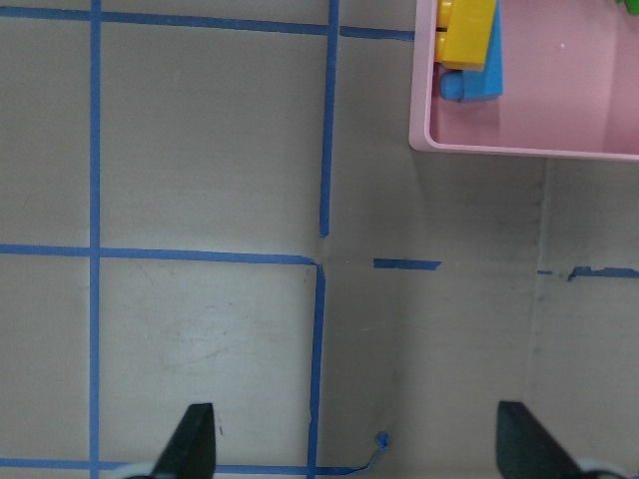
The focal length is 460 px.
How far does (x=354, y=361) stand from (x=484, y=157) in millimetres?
263

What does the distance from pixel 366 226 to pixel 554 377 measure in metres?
0.275

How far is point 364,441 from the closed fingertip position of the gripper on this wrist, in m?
0.400

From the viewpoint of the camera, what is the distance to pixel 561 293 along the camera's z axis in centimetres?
51.3

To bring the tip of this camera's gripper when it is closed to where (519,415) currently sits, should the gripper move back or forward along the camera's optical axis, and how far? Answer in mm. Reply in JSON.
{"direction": "back", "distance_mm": 28}

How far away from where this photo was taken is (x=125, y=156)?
1.583 ft

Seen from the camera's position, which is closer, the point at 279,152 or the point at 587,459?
the point at 279,152

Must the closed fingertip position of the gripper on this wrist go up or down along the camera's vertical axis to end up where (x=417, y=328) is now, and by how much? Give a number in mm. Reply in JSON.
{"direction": "down", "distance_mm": 39}

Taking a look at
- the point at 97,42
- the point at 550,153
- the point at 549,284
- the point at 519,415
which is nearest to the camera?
the point at 519,415

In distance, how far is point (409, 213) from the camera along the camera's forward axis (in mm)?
499

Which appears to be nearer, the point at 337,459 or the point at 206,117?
the point at 206,117

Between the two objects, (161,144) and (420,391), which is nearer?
(161,144)

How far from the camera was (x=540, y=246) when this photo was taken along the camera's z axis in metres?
0.507

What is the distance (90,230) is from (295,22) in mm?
304

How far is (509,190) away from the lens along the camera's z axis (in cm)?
50.0

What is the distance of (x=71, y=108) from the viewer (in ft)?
1.561

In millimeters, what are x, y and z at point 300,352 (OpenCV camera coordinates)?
(-24, 122, 509)

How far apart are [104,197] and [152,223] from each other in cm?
5.6

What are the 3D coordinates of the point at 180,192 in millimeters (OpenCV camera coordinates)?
(-149, -52, 488)

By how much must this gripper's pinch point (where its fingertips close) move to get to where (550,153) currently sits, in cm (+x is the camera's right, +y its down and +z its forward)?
(18.8, -13.5, 24.6)

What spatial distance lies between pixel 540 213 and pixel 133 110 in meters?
0.446

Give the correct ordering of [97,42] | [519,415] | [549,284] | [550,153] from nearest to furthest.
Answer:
[519,415]
[550,153]
[97,42]
[549,284]

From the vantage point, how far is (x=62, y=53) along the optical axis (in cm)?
47.1

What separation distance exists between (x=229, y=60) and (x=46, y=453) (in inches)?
18.59

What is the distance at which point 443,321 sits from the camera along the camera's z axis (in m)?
0.511

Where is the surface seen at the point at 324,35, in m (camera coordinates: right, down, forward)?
(0.003, -0.213, 0.478)

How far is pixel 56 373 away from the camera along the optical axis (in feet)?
1.646
